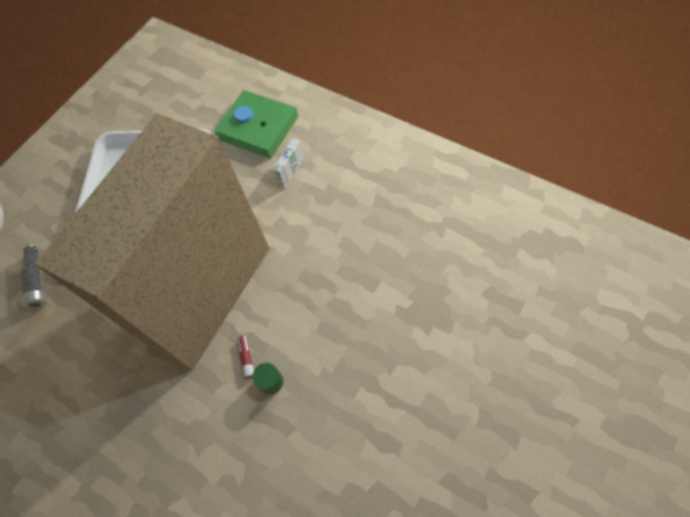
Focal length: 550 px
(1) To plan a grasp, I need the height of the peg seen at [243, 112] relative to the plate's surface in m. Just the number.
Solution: 0.008
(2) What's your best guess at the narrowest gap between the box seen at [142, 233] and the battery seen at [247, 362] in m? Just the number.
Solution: 0.027
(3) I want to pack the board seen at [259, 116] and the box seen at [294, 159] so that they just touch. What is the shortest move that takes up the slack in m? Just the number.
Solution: 0.028
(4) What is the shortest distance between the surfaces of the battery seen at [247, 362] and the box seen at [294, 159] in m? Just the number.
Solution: 0.194
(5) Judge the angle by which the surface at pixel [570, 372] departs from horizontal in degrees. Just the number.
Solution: 0
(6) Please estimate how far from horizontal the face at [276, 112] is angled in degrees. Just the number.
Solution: 0
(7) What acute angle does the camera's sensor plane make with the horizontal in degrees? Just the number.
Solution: 27
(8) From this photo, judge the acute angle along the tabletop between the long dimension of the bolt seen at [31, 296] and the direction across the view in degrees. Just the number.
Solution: 72
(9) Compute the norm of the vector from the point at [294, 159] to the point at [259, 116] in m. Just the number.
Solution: 0.087
